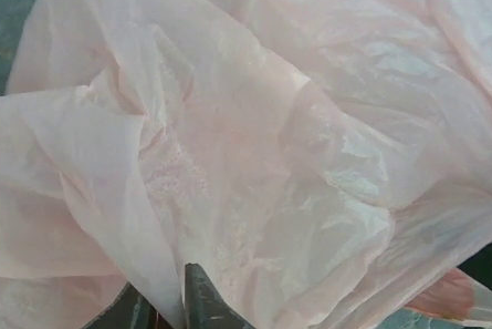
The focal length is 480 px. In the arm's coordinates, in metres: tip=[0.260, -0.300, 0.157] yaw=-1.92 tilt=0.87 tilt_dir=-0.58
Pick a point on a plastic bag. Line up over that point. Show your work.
Plastic bag: pixel (261, 121)
Where the gripper would land: (109, 238)
Offset right in the image ≈ 0.044 m
Offset up in the image ≈ 0.054 m
Image right, in the arm's axes = (cos(yaw), sin(yaw)) = (cos(-1.92), sin(-1.92)) = (-0.342, -0.940)
Image up, in the arm's axes = (-sin(yaw), cos(yaw)) = (0.940, -0.342)
Move = offset right × image right + offset up × image up = 0.044 × (-0.342, -0.940) + 0.054 × (0.940, -0.342) = (0.036, -0.060) m
Goal = tip + move = (0.260, -0.300) + (0.036, -0.060) = (0.296, -0.360) m
Length of the move = √(0.036² + (-0.060)²) = 0.070 m
Lined up before the move (within 0.02 m)? 0.070 ≥ 0.02, so no
